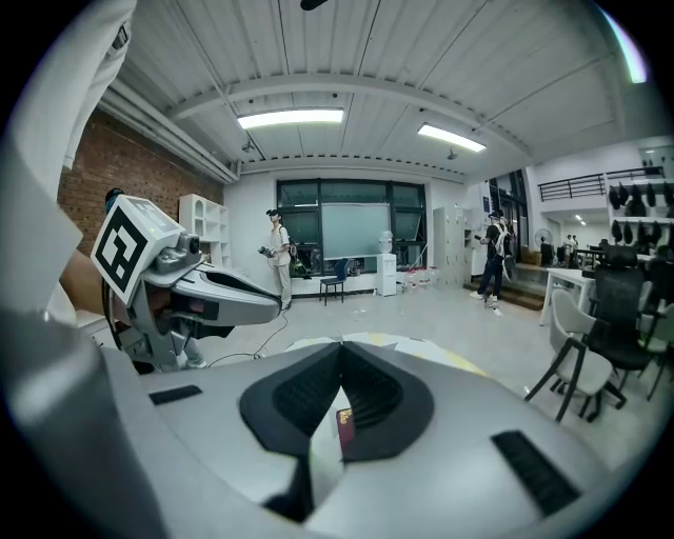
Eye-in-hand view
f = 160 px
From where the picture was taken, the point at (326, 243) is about 351cm away.
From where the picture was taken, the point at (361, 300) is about 294cm away.
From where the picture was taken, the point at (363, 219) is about 356cm away.
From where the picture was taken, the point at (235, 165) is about 255cm away.
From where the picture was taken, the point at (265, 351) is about 146cm away.
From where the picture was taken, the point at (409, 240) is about 386cm away.
